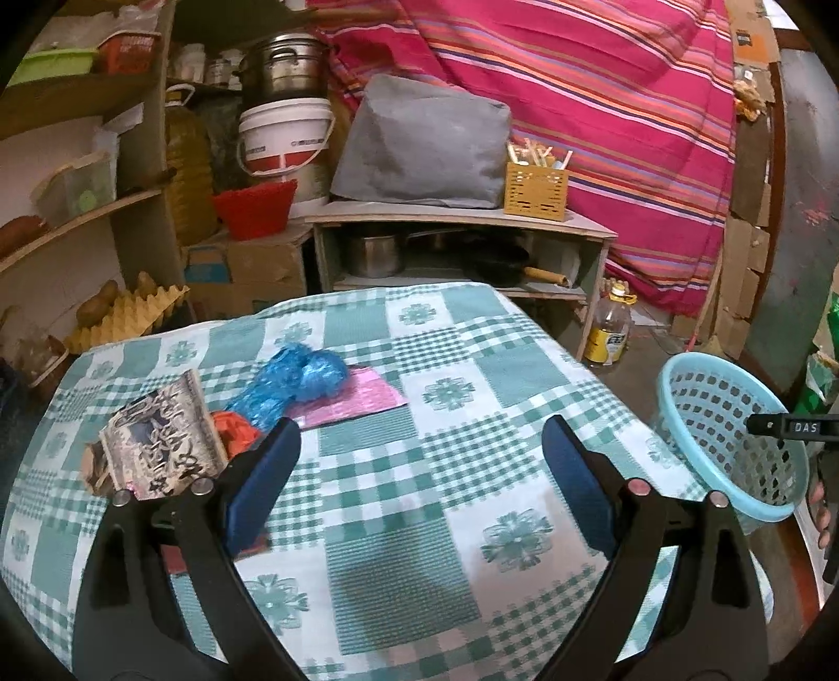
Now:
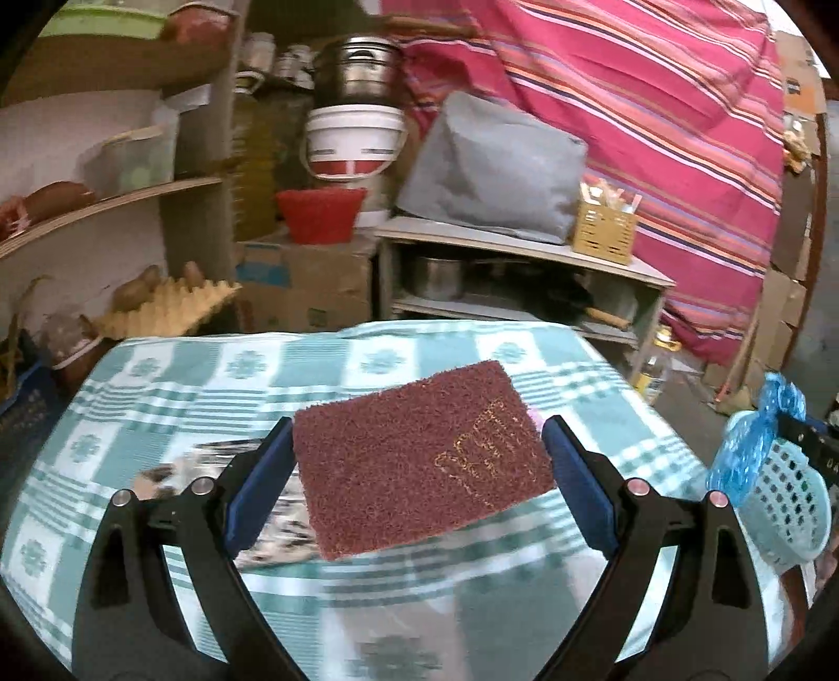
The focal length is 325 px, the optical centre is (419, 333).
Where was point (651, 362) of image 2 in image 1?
[607, 317]
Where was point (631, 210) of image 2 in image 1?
[562, 166]
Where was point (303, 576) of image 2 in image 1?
hidden
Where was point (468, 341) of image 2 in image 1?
[377, 308]
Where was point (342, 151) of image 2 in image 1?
[273, 147]
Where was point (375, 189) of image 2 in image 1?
[308, 179]
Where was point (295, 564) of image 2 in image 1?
hidden
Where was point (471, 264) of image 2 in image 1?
[406, 238]
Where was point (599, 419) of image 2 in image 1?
[502, 369]
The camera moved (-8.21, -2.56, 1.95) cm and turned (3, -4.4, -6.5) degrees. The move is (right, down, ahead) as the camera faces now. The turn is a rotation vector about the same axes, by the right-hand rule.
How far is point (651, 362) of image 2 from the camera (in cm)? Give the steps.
Match in image 1: (607, 317)
Lens distortion: too large to triangulate
Estimated depth ≈ 93.5 cm
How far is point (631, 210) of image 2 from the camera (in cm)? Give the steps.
Match in image 1: (562, 166)
Lens distortion: too large to triangulate
Estimated depth ≈ 65.2 cm
